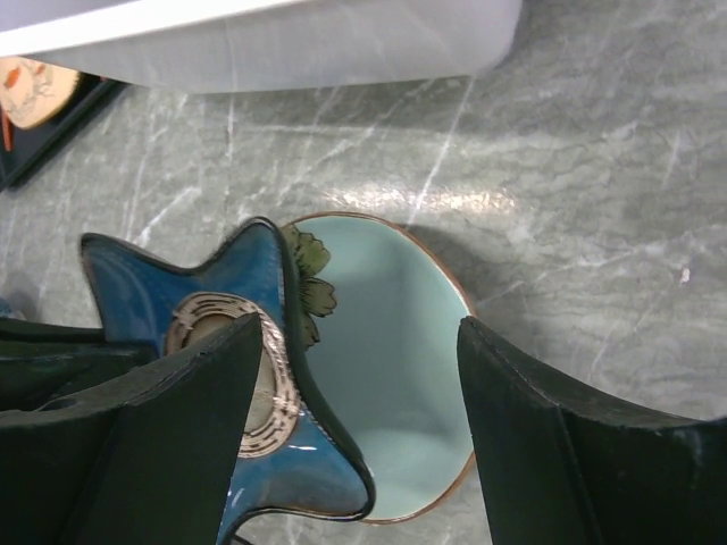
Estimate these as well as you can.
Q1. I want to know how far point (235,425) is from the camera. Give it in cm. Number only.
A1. 12.6

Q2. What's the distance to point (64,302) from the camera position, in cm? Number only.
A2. 53.2

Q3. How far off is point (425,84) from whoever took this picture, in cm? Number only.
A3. 29.7

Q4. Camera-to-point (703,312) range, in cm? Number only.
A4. 22.8

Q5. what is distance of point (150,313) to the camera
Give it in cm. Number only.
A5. 27.8

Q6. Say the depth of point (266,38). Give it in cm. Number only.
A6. 20.5

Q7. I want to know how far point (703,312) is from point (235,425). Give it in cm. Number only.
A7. 23.5

